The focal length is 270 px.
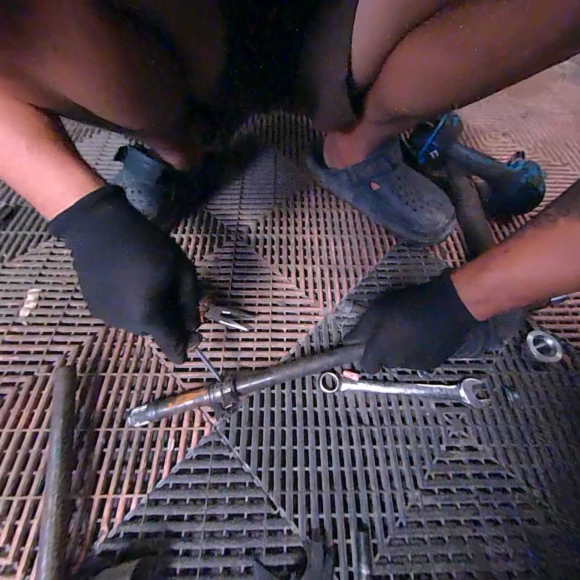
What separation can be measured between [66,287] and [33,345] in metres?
0.088

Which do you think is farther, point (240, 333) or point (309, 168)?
point (309, 168)

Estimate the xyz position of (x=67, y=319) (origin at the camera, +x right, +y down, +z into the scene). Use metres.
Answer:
(-0.305, 0.041, 0.364)

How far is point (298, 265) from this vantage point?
42.1 cm

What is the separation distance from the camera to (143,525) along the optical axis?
0.872 ft

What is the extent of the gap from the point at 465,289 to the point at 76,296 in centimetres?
49.3

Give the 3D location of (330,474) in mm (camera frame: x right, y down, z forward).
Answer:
(45, 202, 292)

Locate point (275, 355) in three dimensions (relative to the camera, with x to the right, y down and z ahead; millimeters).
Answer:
(-19, 87, 353)

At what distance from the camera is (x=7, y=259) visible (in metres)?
0.409

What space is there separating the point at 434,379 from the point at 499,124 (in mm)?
638

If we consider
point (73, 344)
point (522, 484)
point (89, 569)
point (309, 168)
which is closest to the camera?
point (89, 569)

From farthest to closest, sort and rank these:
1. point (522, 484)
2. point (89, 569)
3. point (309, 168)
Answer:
1. point (309, 168)
2. point (522, 484)
3. point (89, 569)

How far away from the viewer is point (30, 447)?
0.292 metres

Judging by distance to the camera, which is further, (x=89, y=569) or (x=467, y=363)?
(x=467, y=363)

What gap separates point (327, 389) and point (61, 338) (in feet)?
1.167

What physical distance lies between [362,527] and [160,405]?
0.811 feet

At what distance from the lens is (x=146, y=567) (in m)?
0.249

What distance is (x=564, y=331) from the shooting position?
0.380 metres

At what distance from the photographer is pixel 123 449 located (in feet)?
0.972

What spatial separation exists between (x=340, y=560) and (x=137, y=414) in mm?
255

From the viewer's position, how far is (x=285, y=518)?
0.273m

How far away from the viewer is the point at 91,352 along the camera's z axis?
13.54 inches

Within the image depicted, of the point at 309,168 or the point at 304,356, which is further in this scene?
the point at 309,168
